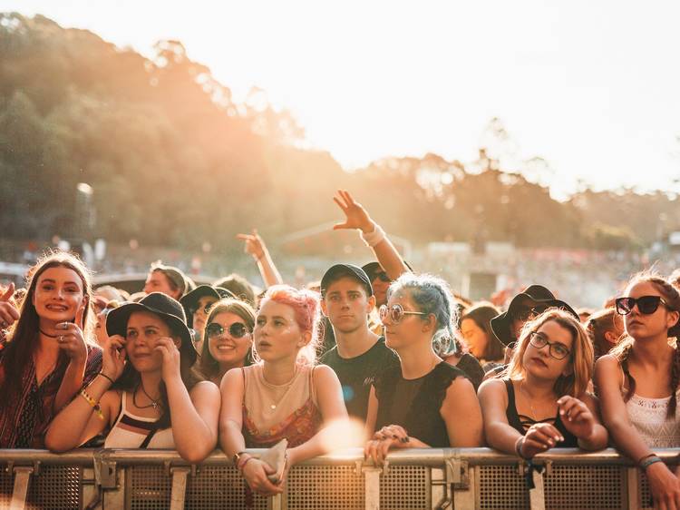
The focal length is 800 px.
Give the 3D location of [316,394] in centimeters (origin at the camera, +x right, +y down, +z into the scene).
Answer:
(-11, 65, 372)

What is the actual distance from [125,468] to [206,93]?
247ft

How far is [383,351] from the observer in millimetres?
4738

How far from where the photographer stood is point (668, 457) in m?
3.22

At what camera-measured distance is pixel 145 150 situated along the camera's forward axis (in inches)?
2416

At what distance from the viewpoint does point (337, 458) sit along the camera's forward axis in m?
3.11

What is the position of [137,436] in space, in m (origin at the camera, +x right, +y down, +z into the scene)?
(-0.90, 0.81, 3.57)

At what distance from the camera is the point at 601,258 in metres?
73.6

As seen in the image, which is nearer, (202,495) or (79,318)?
(202,495)

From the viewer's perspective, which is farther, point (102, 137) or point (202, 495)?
point (102, 137)

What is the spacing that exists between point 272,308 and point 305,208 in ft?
229

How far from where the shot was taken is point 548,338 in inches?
146

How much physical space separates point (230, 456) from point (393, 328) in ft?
3.56

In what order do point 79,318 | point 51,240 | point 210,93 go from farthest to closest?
point 210,93 → point 51,240 → point 79,318

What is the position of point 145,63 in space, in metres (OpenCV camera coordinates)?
(-17.64, -17.31, 72.81)

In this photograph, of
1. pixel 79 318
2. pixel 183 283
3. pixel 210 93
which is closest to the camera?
pixel 79 318

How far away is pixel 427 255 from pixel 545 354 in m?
66.2

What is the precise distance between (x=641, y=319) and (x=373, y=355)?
1.53 meters

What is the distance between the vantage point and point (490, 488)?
3105 mm

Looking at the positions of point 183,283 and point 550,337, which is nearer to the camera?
point 550,337

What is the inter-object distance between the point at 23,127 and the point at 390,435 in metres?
47.2

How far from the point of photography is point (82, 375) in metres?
3.73

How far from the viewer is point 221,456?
3203 mm
